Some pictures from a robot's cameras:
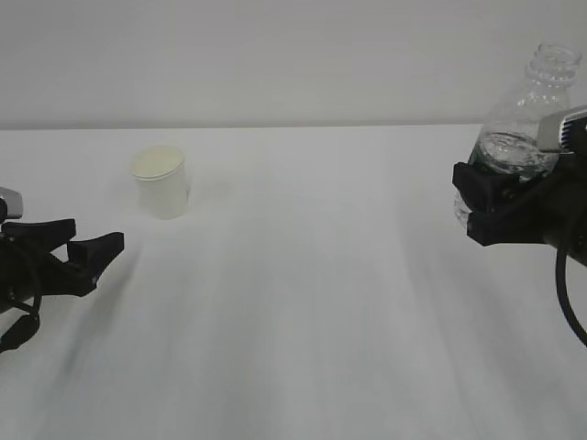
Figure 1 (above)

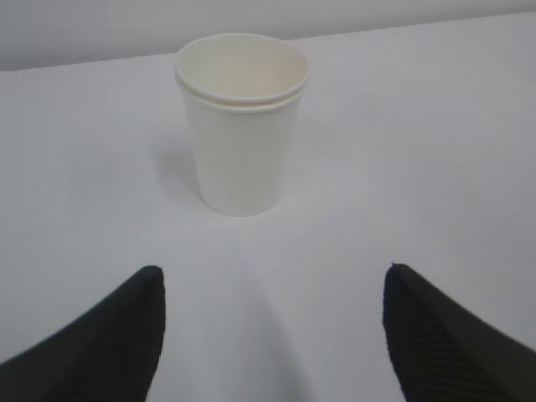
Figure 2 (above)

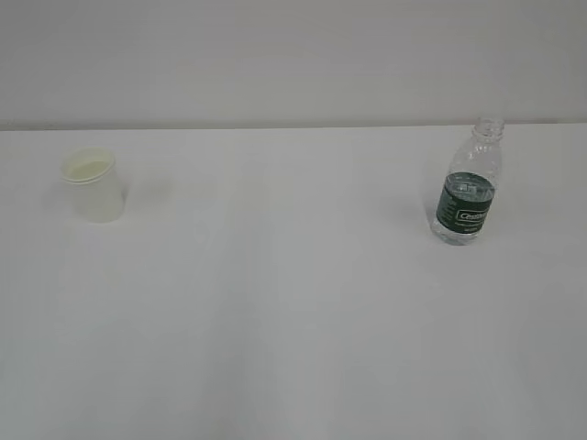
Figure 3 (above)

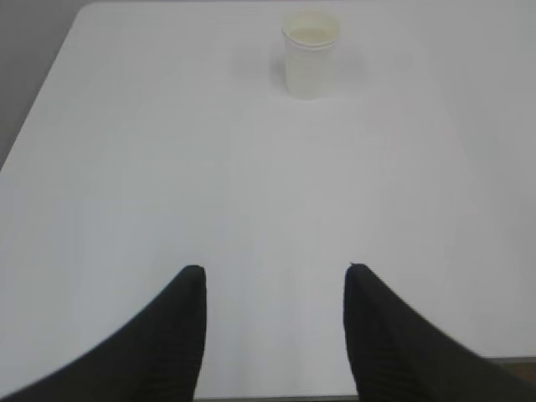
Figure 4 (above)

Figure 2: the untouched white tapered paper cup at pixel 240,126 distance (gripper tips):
10 cm
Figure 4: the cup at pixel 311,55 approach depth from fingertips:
40 cm
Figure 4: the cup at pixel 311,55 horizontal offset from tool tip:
right by 4 cm
